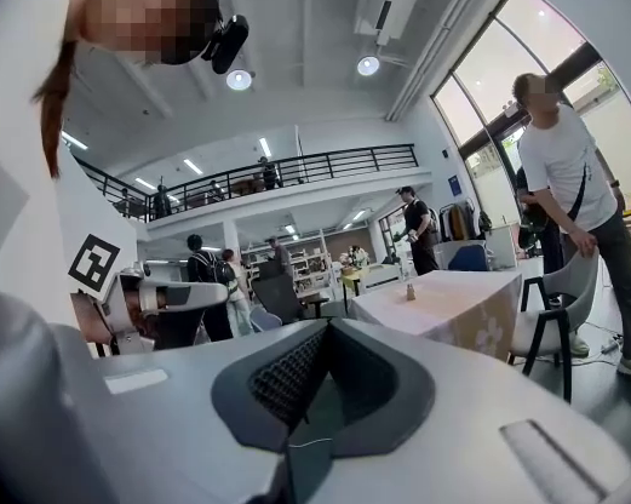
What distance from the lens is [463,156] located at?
3.124 metres

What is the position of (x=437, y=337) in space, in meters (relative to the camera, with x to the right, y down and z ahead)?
(0.402, 0.299, 0.520)

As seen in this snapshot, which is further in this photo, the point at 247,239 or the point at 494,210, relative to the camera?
the point at 247,239

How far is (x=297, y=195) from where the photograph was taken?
4049 mm

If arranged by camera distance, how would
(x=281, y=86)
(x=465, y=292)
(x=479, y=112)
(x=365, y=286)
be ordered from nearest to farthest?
(x=465, y=292)
(x=365, y=286)
(x=479, y=112)
(x=281, y=86)

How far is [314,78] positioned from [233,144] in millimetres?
3584

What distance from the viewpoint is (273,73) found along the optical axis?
3.610 m

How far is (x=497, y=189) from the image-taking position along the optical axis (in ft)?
8.511

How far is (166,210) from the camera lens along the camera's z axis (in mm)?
4610

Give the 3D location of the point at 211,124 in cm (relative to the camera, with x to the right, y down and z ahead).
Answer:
(-317.5, -365.3, 429.0)

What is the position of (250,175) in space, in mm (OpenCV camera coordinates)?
(-1680, -1902, 4264)

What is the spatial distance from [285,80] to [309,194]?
3.644 m

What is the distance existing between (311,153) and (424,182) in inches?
125.10

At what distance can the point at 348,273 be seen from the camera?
2.551 metres

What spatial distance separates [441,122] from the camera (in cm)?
323.6

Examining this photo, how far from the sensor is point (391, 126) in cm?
455.2

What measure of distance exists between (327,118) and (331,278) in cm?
444.7

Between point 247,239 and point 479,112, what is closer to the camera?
point 479,112

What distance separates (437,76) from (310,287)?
6.049 meters

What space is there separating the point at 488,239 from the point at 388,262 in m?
2.290

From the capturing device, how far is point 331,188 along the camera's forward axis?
406.9 centimetres

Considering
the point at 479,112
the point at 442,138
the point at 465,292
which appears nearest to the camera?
the point at 465,292

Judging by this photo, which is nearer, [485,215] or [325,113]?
[485,215]
